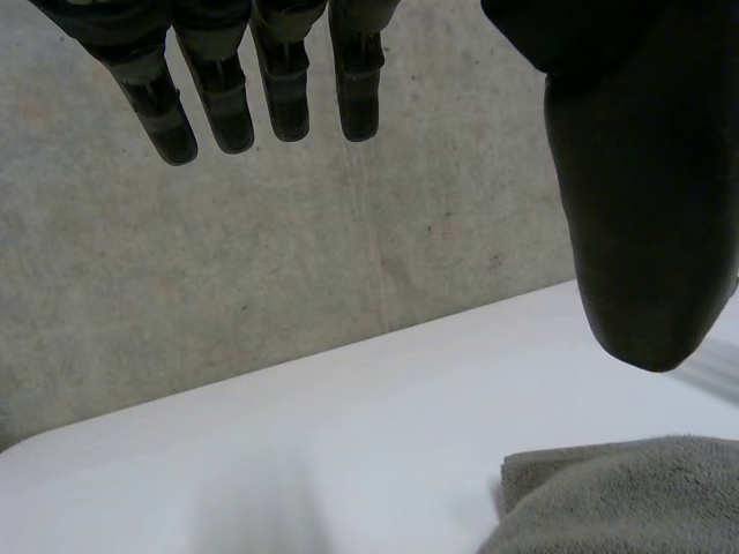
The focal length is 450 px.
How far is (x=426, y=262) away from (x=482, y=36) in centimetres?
36.1

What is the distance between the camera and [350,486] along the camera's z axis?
393mm

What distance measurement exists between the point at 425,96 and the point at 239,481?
57.8cm

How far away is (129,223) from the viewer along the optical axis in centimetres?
60.5

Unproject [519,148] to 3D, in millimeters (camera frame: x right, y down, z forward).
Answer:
(246, -220, 750)

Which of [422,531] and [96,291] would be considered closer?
[422,531]

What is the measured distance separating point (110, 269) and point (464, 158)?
21.54 inches

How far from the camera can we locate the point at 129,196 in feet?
1.97

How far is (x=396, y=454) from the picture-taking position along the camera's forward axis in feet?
1.40

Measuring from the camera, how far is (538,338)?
61.8 centimetres

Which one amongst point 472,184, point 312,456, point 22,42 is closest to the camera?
point 312,456

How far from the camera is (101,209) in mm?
592

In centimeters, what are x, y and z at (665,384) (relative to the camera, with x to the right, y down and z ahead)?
(30.0, 10.6, 45.7)

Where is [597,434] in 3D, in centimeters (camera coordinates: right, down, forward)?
(20.1, 13.6, 39.8)

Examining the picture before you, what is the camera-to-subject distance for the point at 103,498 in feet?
1.40

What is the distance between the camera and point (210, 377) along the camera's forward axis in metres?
0.68

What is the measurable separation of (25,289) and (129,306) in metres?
0.12

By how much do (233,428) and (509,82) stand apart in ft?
2.14

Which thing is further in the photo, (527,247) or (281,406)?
(527,247)

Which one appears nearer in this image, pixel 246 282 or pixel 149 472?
pixel 149 472

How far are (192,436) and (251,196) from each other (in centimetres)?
32.6

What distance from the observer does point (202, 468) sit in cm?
45.2

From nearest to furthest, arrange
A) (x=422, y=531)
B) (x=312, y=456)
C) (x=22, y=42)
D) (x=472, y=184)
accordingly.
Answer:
(x=422, y=531), (x=312, y=456), (x=22, y=42), (x=472, y=184)
